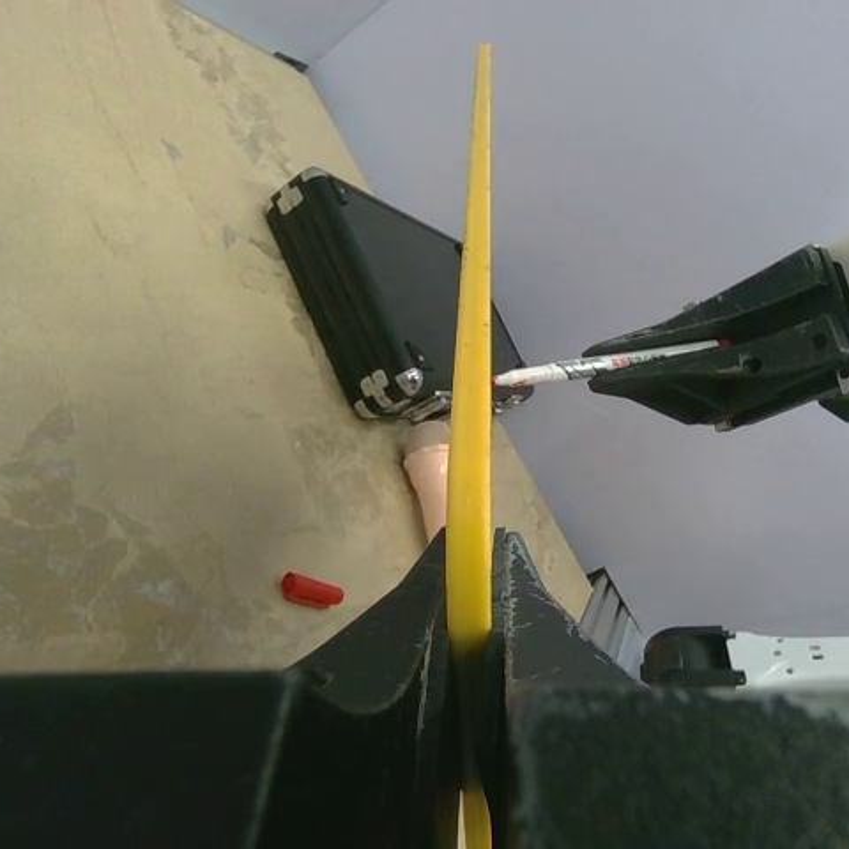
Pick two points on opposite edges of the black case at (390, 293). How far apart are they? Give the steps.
True size: about 21.1 cm
Edge pixels: (341, 181), (443, 412)
Size in pixels = sqrt((443 - 341)^2 + (412 - 181)^2) = 253 px
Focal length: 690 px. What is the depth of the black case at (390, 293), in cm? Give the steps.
Distance from the camera = focal length * true size / size in pixels = 690 * 21.1 / 253 = 57.5 cm
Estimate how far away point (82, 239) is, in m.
0.383
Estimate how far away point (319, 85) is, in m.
0.864
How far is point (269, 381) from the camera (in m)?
0.471
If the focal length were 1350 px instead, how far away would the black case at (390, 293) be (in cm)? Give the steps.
Distance from the camera = focal length * true size / size in pixels = 1350 * 21.1 / 253 = 112.6 cm
